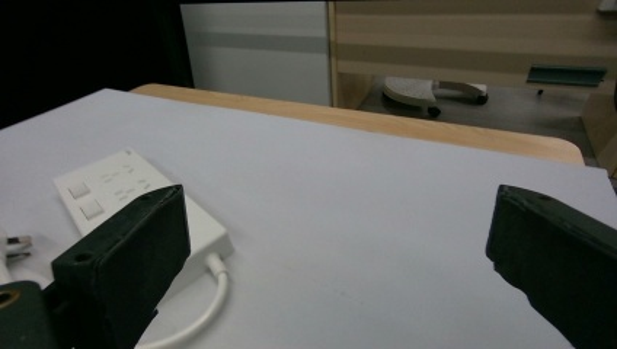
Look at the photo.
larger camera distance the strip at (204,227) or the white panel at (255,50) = the white panel
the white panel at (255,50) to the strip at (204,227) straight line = 151.3 cm
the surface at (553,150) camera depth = 38.9 cm
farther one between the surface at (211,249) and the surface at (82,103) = the surface at (82,103)
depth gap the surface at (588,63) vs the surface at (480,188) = 79.4 cm
